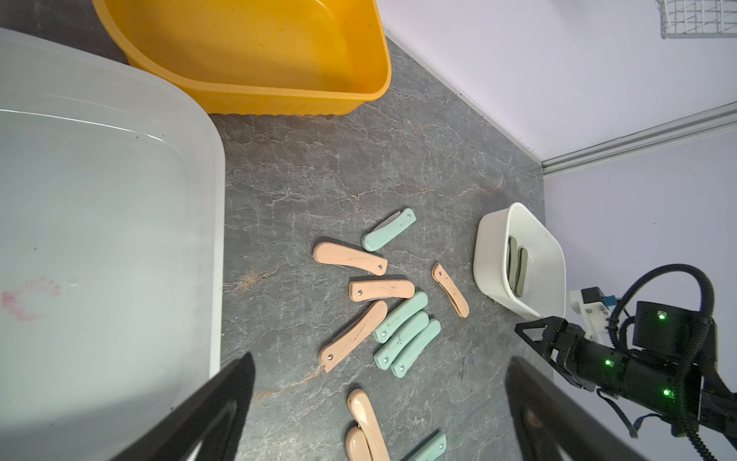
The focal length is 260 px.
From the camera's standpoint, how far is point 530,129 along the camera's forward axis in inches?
24.95

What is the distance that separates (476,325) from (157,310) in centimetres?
43.5

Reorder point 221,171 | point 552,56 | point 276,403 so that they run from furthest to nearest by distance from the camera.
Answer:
point 552,56 > point 276,403 > point 221,171

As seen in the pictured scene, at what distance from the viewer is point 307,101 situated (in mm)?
243

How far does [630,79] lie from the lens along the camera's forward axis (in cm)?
48.4

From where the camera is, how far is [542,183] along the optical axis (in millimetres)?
701

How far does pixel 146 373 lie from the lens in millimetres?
194

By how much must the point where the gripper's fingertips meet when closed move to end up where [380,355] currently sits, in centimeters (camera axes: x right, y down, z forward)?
(1.1, 9.4, 21.6)

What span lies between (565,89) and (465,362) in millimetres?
525

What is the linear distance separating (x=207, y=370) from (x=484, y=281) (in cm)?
39.9

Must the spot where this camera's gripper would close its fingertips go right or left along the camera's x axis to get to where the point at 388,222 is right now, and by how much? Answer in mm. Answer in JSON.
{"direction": "right", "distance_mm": 23}

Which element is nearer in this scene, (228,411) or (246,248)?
(228,411)

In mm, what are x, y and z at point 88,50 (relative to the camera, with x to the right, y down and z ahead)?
(-216, -126, 197)

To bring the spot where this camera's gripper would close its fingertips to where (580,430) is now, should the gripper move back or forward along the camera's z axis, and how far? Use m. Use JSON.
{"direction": "back", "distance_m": 0.032}

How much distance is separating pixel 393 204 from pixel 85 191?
297 millimetres

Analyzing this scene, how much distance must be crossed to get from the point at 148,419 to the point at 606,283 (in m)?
0.84

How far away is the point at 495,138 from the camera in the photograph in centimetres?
57.1

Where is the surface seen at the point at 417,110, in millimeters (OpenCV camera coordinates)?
(76, -179, 424)

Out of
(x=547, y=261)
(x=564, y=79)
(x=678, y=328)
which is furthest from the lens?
(x=547, y=261)

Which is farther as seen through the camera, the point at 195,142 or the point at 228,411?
the point at 195,142

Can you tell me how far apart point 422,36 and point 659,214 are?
0.63m

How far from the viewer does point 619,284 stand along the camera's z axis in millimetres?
597

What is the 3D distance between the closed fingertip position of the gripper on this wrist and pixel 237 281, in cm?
18.9

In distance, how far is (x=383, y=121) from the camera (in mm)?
374

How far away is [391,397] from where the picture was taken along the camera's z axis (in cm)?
32.2

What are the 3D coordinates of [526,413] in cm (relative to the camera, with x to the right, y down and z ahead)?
(5.0, 5.6, 8.3)

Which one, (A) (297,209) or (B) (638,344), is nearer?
(A) (297,209)
